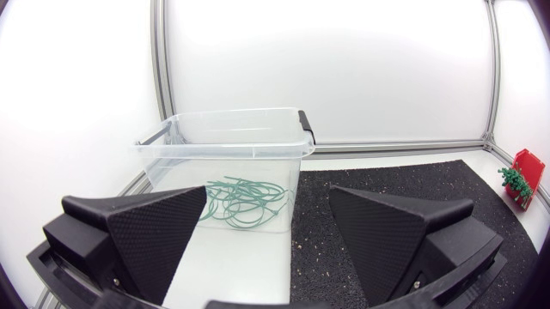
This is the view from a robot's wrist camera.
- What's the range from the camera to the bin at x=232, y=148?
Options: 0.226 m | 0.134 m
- 0.226 m
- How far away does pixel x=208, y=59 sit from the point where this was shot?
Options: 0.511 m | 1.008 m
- 0.511 m
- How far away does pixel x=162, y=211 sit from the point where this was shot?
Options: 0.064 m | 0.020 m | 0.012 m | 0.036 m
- 0.064 m
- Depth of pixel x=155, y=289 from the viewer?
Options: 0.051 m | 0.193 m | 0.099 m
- 0.051 m
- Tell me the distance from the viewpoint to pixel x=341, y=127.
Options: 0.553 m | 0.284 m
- 0.553 m
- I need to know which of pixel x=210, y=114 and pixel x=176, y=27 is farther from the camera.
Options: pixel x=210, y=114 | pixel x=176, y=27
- pixel x=176, y=27
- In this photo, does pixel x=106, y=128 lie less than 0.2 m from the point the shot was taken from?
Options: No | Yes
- No
